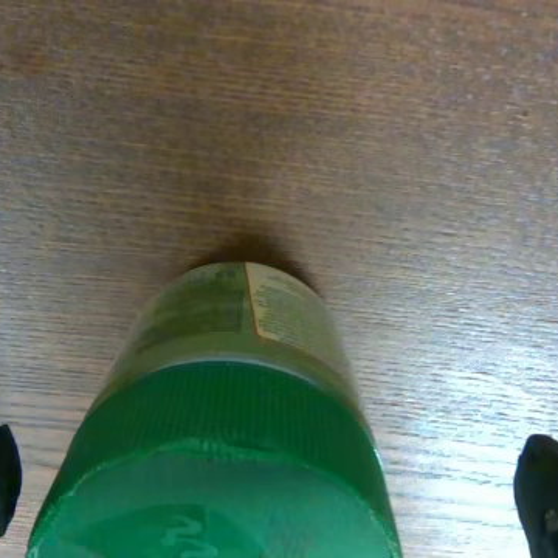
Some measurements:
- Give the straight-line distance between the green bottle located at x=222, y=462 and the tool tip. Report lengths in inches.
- 0.9 in
